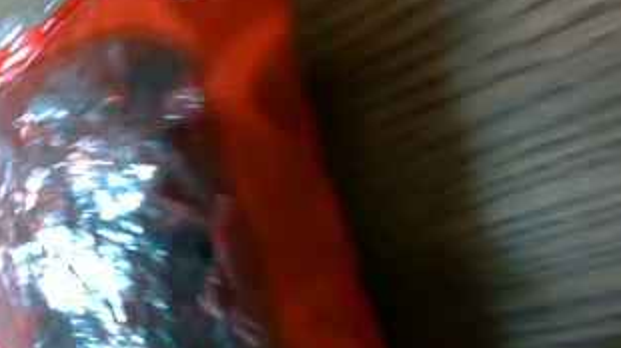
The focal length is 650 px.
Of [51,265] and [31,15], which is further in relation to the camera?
[31,15]

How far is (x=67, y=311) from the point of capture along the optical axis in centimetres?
9.1

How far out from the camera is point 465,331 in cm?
9.7

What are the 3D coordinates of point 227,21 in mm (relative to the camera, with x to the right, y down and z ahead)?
(-12, -22, 95)

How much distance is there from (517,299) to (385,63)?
39mm

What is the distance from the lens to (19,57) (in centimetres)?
11.0

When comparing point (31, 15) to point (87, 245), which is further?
point (31, 15)

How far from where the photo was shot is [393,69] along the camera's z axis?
0.102 metres

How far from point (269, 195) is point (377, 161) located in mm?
22

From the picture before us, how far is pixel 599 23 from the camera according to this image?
0.281 feet

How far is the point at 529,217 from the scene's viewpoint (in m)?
0.092

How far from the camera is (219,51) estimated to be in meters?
0.093

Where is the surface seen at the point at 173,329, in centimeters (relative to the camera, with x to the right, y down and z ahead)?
(-1.8, 2.1, 8.4)

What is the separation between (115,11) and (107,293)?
0.144ft

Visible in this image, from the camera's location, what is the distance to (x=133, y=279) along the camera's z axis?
0.086m

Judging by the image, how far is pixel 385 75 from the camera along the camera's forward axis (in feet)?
0.338

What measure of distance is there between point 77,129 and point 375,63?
46 millimetres

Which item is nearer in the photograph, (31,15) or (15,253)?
(15,253)

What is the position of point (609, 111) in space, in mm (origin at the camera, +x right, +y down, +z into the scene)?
(35, -7, 86)

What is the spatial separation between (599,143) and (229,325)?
51 mm

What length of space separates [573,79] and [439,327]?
1.53 inches
